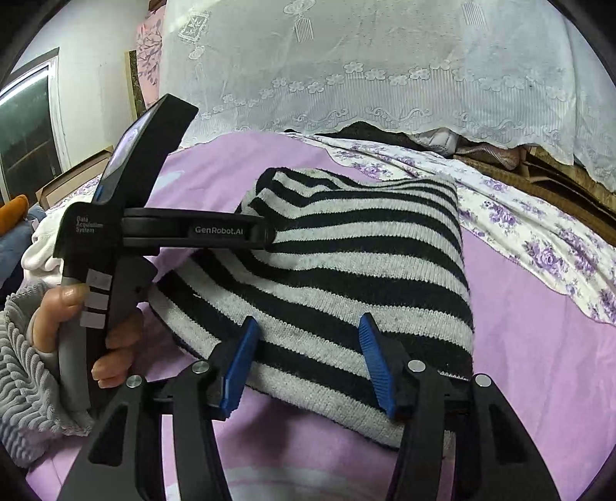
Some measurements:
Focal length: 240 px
Tell me the distance from the viewpoint to the spot at (373, 361). (Unit: metres) A rough figure will do. Answer in a sentence.
Answer: The picture puts the spot at (373, 361) at a depth of 0.09 m.
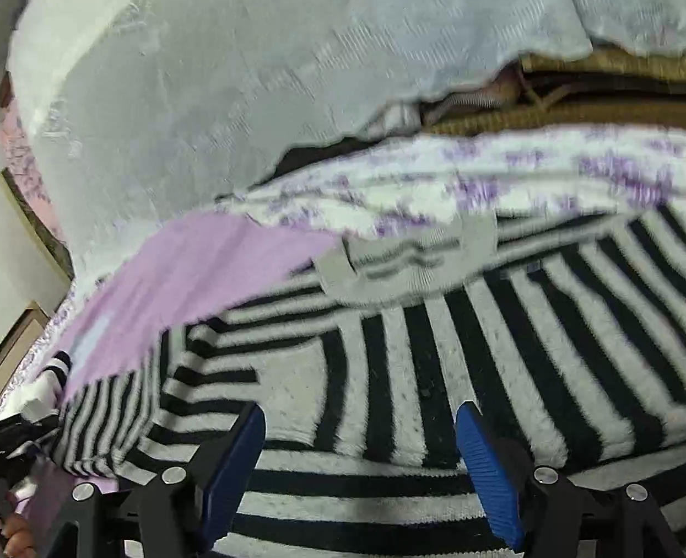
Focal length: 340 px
Tell me the distance from the viewpoint to the spot at (414, 481). (Unit: metres) A rough figure will do. Answer in a sentence.
Answer: The picture puts the spot at (414, 481) at a depth of 0.13 m.
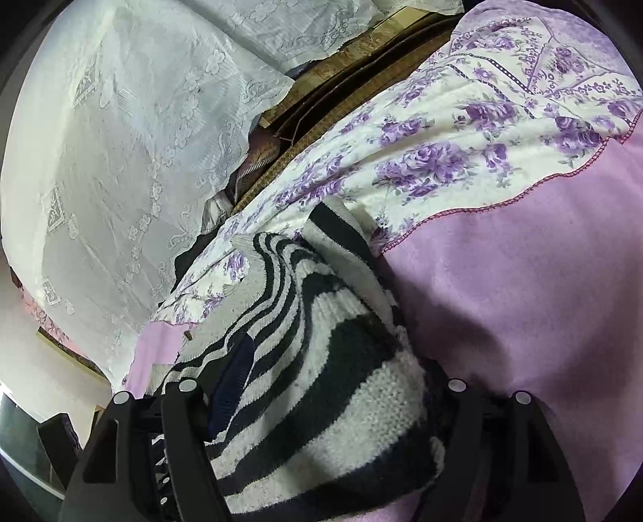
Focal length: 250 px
Tell me the distance from the viewpoint to the spot at (184, 211). (Unit: metres) A rough figure will do. Answer in a sentence.
Answer: The picture puts the spot at (184, 211) at a depth of 0.53 m.
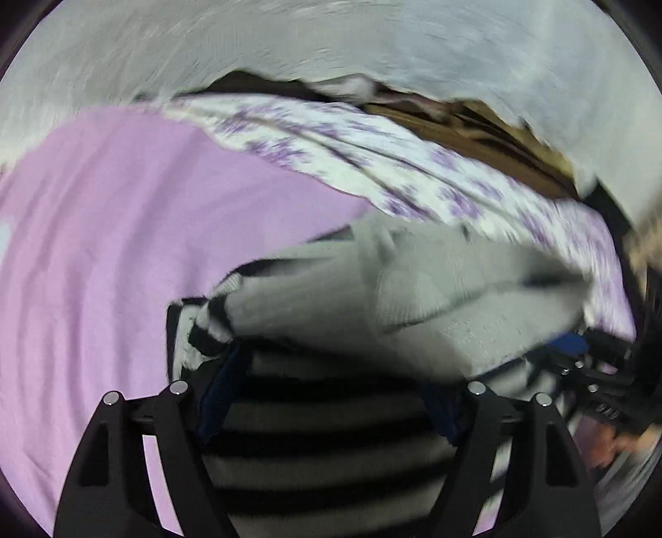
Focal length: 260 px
Tell me the distance from the viewpoint to the spot at (294, 466). (Unit: metres) A rough figure will do. Answer in a sentence.
Answer: The picture puts the spot at (294, 466) at a depth of 0.10 m.
